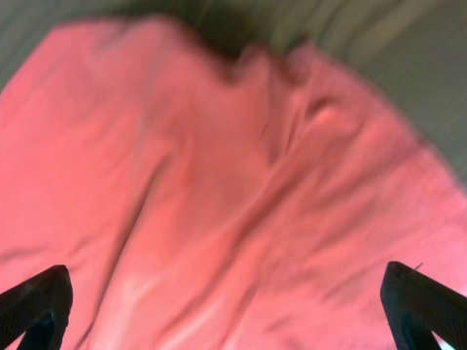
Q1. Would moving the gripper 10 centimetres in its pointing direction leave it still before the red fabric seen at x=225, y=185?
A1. Yes.

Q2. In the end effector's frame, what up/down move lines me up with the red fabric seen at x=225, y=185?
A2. Down: 5.9 centimetres.

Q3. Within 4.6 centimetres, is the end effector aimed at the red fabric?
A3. No.

